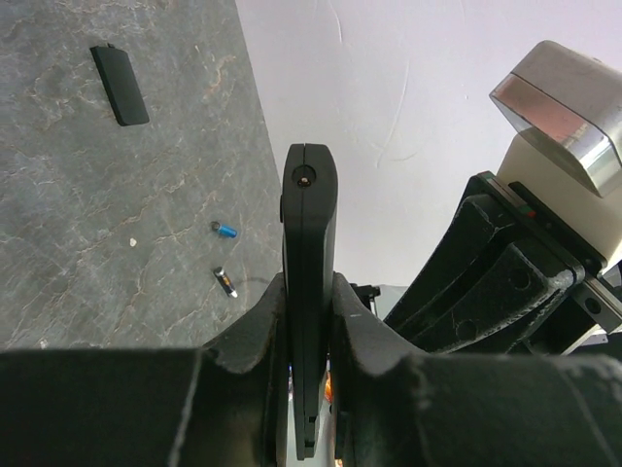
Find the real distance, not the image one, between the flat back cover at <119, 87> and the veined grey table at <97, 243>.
0.127 metres

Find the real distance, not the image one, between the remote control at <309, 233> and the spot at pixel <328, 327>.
0.038 metres

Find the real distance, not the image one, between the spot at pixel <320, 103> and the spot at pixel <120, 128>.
0.476 metres

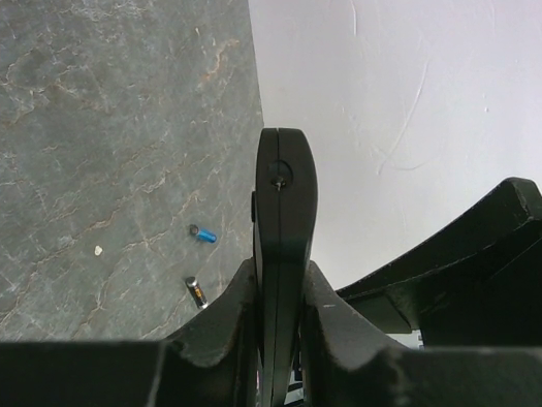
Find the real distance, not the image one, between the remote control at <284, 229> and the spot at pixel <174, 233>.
0.297 metres

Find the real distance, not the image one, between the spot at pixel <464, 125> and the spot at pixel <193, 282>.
0.523 metres

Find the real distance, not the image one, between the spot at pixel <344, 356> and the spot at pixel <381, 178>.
0.670 metres

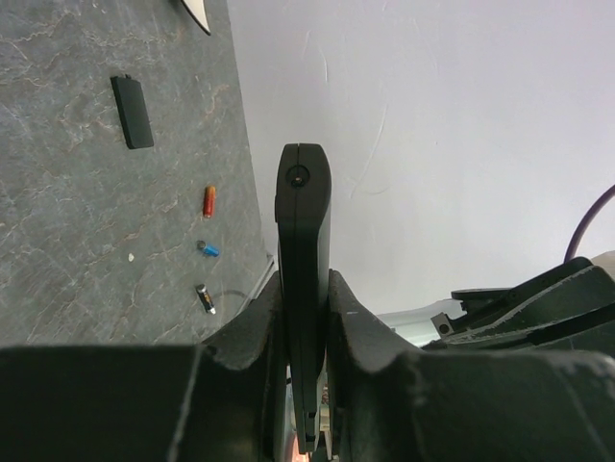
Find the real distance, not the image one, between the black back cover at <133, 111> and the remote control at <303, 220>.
0.291 metres

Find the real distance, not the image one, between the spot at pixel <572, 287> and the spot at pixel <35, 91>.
0.318 metres

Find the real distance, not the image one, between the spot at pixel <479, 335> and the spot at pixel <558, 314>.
0.053 metres

